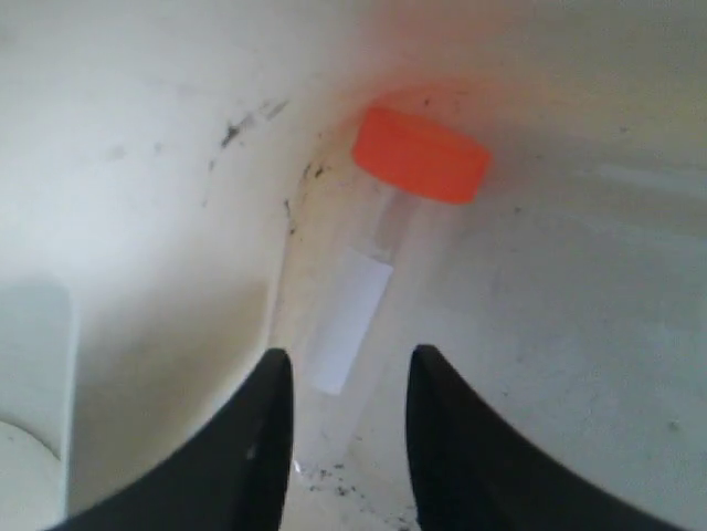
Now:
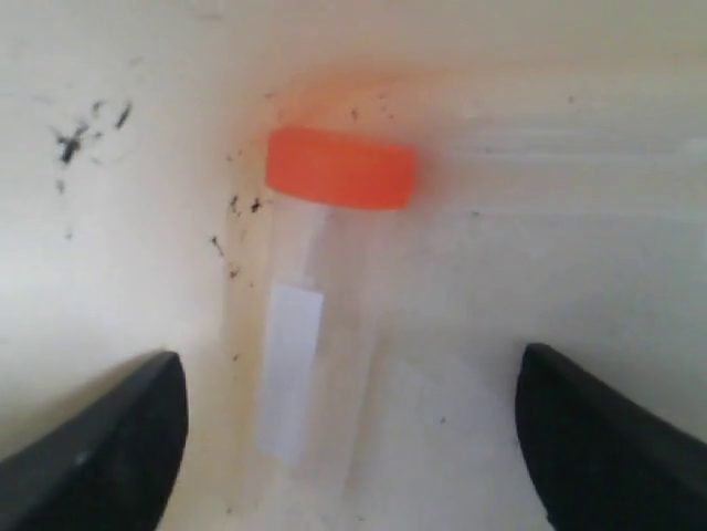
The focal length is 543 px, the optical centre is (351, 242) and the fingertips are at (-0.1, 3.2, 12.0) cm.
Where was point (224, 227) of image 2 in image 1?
[295, 192]
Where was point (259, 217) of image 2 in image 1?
[320, 182]
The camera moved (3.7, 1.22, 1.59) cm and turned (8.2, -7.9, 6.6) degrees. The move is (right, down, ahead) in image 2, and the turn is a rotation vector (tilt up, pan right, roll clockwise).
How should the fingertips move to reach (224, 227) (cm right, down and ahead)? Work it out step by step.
In image 1: (295, 192)
Lens distortion: small
Without the rotation = (295, 192) rotated by (-8.2, 7.9, -6.6) degrees = (369, 272)
Parallax in x = 369 - 224 = 145 px
Pixels from centre = 369 - 351 = 18 px
Depth = (focal length * move right - pixels from centre * move ahead) / parallax = (543 * 3.7 - 18 * 1.59) / 145 = (2009.1 - 28.62) / 145 = 1980.48 / 145 = 13.7 cm
Right of the camera = (x - centre x) * depth / focal length = (224 - 351) * 13.7 / 543 = -3.2 cm
Down from the camera = (y - centre y) * depth / focal length = (227 - 242) * 13.7 / 543 = -0.4 cm
Offset = (right, down, depth) - fingertips = (-3.2, -0.4, 13.7) - (-0.1, 3.2, 12.0) = (-3.1, -3.6, 1.7) cm
Between the fingers? no
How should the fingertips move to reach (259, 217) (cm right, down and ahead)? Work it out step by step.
In image 1: (320, 182)
Lens distortion: small
Without the rotation = (320, 182) rotated by (-8.2, 7.9, -6.6) degrees = (393, 260)
Parallax in x = 393 - 259 = 134 px
Pixels from centre = 393 - 351 = 42 px
Depth = (focal length * move right - pixels from centre * move ahead) / parallax = (543 * 3.7 - 42 * 1.59) / 134 = (2009.1 - 66.78) / 134 = 1942.32 / 134 = 14.5 cm
Right of the camera = (x - centre x) * depth / focal length = (259 - 351) * 14.5 / 543 = -2.5 cm
Down from the camera = (y - centre y) * depth / focal length = (217 - 242) * 14.5 / 543 = -0.7 cm
Offset = (right, down, depth) - fingertips = (-2.5, -0.7, 14.5) - (-0.1, 3.2, 12.0) = (-2.4, -3.9, 2.5) cm
Between the fingers? no
